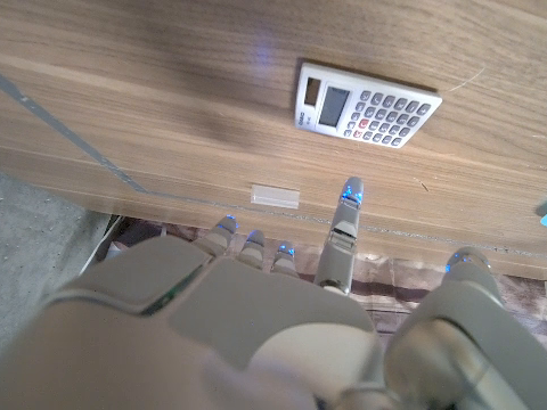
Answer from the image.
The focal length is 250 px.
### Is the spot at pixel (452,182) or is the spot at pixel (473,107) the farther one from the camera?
the spot at pixel (452,182)

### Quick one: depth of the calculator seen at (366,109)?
15.6 centimetres

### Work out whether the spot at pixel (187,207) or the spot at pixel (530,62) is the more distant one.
the spot at pixel (187,207)

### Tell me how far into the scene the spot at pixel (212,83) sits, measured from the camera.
17.8 centimetres

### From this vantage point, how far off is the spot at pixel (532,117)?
14.0 centimetres

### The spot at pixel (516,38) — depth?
10.4 centimetres

